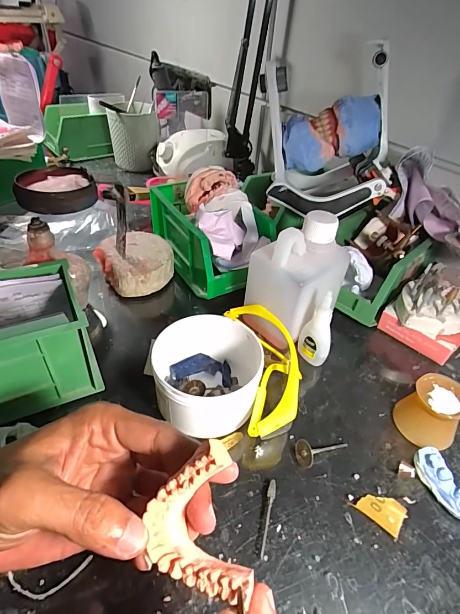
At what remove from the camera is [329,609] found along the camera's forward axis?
22.6 centimetres

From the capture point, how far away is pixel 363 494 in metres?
0.280

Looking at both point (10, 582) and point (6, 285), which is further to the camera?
point (6, 285)

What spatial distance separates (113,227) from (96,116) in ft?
1.167

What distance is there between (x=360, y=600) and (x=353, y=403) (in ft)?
0.499

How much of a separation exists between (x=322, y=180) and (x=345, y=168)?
0.037 meters

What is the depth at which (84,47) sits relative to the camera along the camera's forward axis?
1189 millimetres

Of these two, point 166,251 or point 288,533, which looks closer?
point 288,533

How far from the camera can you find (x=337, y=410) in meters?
0.336

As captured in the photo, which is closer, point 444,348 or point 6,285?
point 6,285

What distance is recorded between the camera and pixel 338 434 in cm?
31.8

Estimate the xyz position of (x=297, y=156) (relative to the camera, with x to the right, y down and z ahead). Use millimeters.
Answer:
(82, -183, 438)

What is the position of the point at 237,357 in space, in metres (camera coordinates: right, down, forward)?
(0.007, 0.051, 0.362)

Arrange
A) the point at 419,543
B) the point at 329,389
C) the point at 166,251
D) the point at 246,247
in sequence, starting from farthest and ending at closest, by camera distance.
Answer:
1. the point at 166,251
2. the point at 246,247
3. the point at 329,389
4. the point at 419,543

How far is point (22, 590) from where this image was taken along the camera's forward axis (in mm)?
222

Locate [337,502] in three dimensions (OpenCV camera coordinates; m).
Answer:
(0.082, 0.150, 0.276)

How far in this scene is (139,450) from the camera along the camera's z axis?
20.2 centimetres

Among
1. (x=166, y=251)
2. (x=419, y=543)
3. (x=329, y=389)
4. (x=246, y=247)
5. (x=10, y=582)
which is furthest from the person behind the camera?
(x=166, y=251)

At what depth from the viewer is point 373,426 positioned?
32.8cm

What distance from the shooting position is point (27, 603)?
0.216 m

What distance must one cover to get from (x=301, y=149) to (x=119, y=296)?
0.928ft

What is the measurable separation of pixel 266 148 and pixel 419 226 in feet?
1.232

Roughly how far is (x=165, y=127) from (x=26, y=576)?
88.4cm
